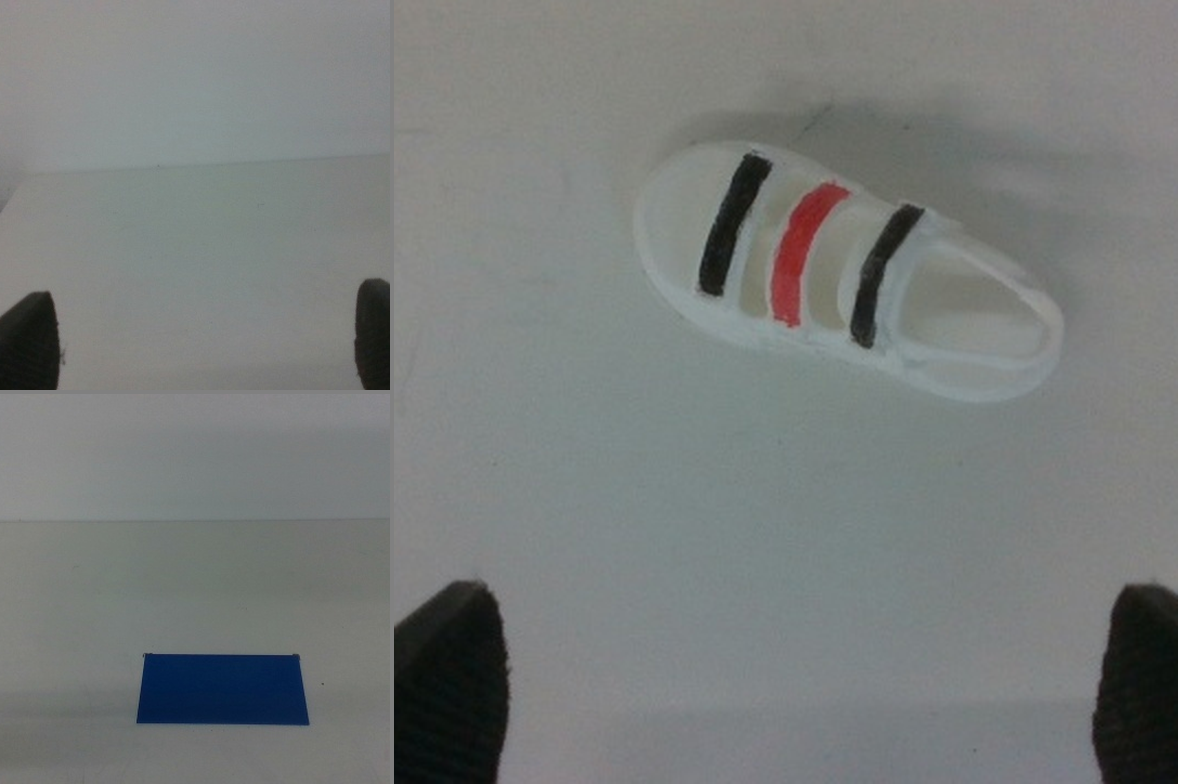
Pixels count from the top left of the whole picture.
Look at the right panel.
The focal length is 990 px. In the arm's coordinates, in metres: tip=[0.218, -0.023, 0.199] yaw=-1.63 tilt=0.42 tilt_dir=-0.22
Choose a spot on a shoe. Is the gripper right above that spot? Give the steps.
Shoe: at (841, 266)
Where the gripper would land: (729, 538)
Error right in the image ~ 0.027 m
Error up in the image ~ 0.074 m
Image right, in the arm's axes = (cos(yaw), sin(yaw)) = (cos(-1.63), sin(-1.63)) = (-0.059, -0.998)
Image up, in the arm's axes = (-sin(yaw), cos(yaw)) = (0.998, -0.059)
Move = error right * image right + error up * image up = 0.027 * (-0.059, -0.998) + 0.074 * (0.998, -0.059) = (0.072, -0.031) m
Target = tip + move = (0.218, -0.023) + (0.072, -0.031) = (0.290, -0.054) m
Length of the move = sqrt(0.072**2 + (-0.031)**2) = 0.078 m
Lined up (within 0.02 m)? 0.078 >= 0.02, so no
